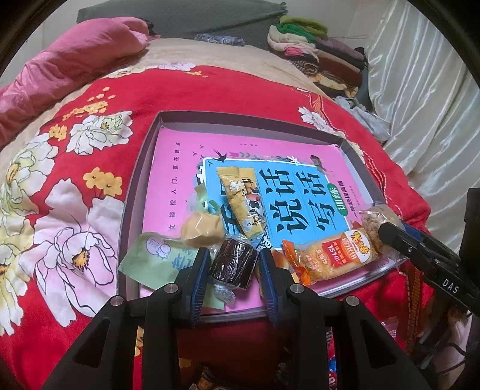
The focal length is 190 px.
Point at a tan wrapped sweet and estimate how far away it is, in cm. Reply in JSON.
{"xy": [201, 231], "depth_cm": 12.8}
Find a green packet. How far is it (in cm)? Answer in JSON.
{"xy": [150, 258], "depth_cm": 11.5}
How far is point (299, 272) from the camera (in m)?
0.137
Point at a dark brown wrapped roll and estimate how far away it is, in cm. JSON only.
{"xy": [234, 265], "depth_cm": 11.2}
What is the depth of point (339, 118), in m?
0.433
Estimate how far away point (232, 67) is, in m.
0.522
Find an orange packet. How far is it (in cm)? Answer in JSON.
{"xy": [330, 255], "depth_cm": 13.9}
